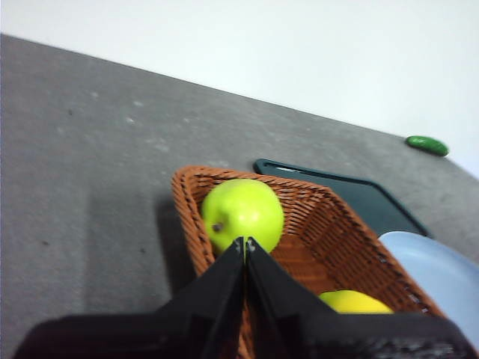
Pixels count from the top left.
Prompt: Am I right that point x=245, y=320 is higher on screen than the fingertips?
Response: no

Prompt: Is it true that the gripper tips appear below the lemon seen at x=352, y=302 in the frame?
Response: no

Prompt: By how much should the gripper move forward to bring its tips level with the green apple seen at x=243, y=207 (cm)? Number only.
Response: 12.4

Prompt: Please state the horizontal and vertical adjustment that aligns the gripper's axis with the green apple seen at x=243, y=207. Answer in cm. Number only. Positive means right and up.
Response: (-0.1, -4.0)

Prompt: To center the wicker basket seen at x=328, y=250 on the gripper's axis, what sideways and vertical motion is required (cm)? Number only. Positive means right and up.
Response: (8.7, -12.2)

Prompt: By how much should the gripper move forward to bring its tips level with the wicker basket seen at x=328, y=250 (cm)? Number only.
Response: 19.3

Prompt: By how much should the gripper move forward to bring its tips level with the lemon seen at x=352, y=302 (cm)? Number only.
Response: 7.7

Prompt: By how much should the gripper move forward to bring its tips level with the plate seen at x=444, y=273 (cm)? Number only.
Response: 26.7

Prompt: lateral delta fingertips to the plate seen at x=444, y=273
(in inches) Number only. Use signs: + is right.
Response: 10.4

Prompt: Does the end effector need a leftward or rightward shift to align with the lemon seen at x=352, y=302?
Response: right

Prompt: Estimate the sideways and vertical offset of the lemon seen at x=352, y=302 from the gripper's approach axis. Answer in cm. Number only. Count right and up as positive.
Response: (7.4, -9.1)

